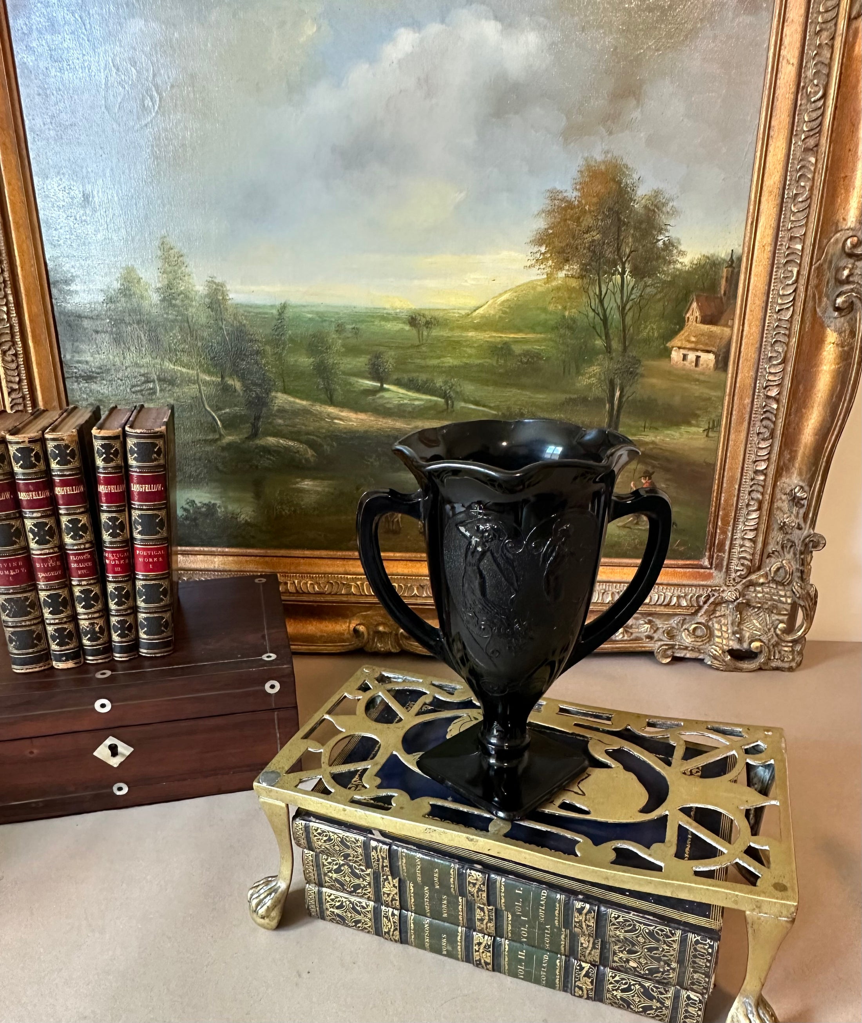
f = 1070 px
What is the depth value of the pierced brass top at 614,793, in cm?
49.7 centimeters
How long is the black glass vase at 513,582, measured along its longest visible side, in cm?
17.5 centimeters
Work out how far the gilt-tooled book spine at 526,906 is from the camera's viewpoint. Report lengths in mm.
467 millimeters
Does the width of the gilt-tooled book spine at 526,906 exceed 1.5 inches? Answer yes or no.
no
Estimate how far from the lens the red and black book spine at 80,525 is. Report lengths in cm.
58.1 centimeters
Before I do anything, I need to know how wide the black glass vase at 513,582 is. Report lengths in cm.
12.5 centimeters
